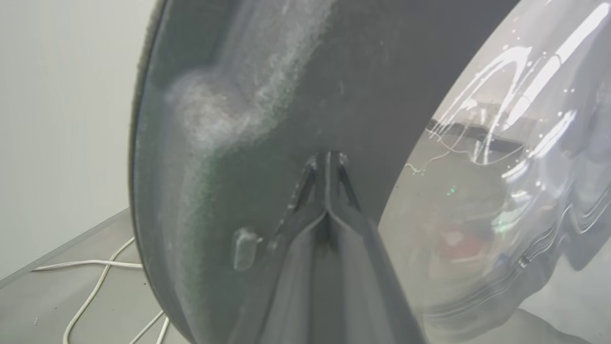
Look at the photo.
Which of the two, the spot at column 104, row 338 or the spot at column 81, row 272, is further from the camera?
spot at column 81, row 272
I want to know how far the spot at column 113, row 297 is from the camera. In cm, please.
72.8
Find the distance between the spot at column 65, row 315 and the camera. In cm, please.
69.6
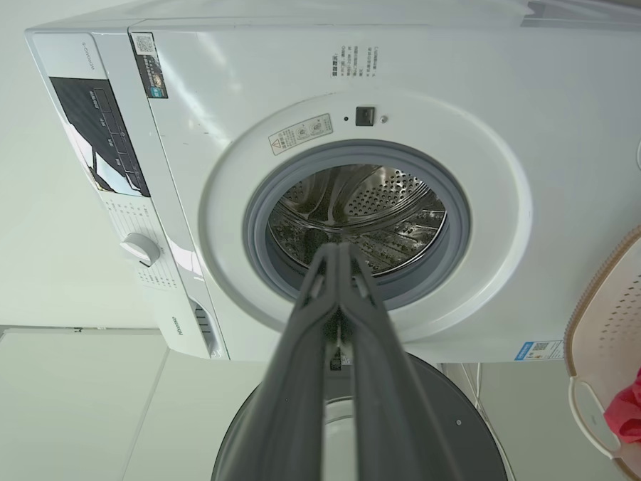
Which of the two, the spot at column 437, row 72 or the spot at column 37, row 329, is further from the camera?
spot at column 37, row 329
I want to know how far the spot at column 262, row 207 is from the camera. In cm, please.
49.4
Find the distance between the spot at column 37, row 284 and the camera. In cm, please.
150.7
